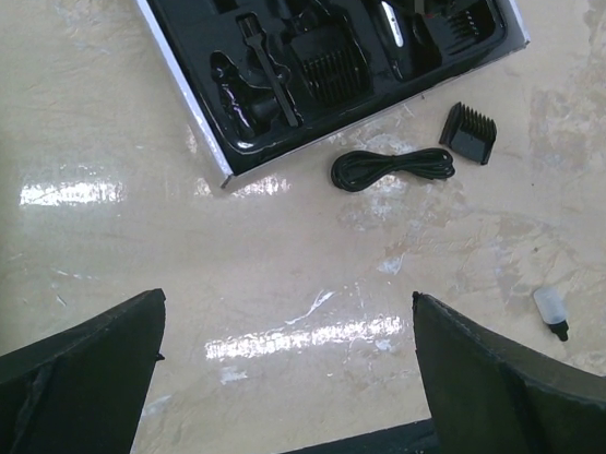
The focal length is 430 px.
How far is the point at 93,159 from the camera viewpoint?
31.3cm

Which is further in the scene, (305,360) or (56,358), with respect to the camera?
(305,360)

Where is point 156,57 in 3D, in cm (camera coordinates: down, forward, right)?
(-13.0, 32.7, -11.2)

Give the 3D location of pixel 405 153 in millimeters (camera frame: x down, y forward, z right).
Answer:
(-64, 368, 89)

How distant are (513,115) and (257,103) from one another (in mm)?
265

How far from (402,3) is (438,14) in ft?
0.091

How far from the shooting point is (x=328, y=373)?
13.88 inches

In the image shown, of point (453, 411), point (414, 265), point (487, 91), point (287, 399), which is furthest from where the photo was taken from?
point (487, 91)

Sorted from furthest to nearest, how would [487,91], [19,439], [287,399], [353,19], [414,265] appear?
[487,91] > [414,265] > [287,399] > [353,19] > [19,439]

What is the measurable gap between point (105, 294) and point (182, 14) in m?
0.215

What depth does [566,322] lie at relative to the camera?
0.397 metres

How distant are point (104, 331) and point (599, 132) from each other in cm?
50.6

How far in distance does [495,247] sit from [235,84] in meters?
0.278

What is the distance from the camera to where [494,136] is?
1.284 ft

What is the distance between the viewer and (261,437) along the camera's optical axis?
1.104ft

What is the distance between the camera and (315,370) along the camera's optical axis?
13.77 inches

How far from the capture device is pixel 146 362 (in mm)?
132

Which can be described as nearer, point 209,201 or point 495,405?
point 495,405

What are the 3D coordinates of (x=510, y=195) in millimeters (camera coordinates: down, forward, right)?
(-30, 405, 200)

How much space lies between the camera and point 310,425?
1.140ft

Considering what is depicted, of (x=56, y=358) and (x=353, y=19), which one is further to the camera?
(x=353, y=19)

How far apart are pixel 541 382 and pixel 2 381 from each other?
0.310ft

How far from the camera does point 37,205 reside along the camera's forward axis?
0.992ft
